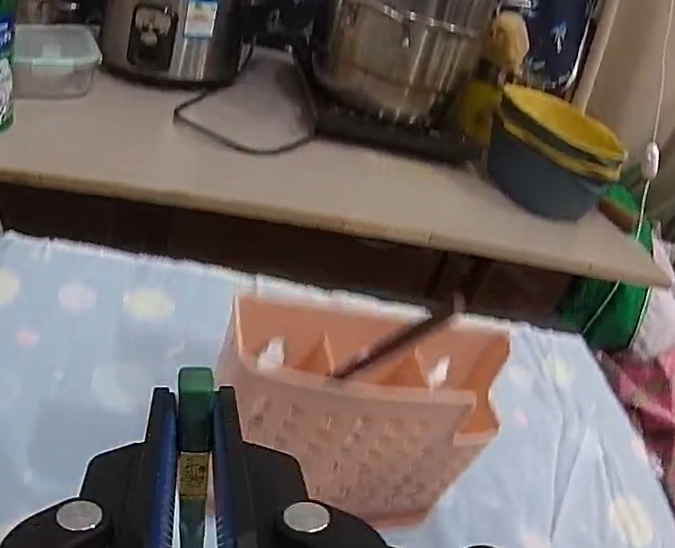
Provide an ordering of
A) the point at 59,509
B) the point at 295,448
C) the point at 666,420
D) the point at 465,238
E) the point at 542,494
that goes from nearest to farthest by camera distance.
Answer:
the point at 59,509 → the point at 295,448 → the point at 542,494 → the point at 465,238 → the point at 666,420

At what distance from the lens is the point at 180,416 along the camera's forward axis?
0.114 metres

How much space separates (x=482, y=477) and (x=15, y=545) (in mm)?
448

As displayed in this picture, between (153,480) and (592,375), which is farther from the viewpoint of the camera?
(592,375)

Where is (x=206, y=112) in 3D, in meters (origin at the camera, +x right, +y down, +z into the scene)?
(-0.190, -0.243, 0.825)

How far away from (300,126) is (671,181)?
1.014m

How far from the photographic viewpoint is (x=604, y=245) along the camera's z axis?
89.1 centimetres

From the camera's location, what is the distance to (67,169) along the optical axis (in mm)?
594

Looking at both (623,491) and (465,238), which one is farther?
(465,238)

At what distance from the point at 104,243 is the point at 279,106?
0.374 meters

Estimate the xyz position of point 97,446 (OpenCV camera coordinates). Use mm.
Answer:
(-159, 121, 358)

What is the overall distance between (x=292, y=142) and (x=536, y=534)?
0.607m

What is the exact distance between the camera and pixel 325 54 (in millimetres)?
859

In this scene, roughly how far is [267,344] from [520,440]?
0.296 meters

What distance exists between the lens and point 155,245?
75.2 cm

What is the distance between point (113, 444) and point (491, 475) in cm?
30.8

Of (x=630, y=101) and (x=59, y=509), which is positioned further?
(x=630, y=101)

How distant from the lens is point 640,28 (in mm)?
1045

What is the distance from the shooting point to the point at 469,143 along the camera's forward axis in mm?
918

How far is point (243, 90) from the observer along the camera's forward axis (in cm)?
93.8

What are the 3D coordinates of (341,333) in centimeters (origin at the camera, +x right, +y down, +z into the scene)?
(0.3, 3.5, 34.9)

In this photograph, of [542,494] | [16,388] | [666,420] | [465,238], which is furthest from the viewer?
[666,420]

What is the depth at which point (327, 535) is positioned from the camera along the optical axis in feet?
0.255
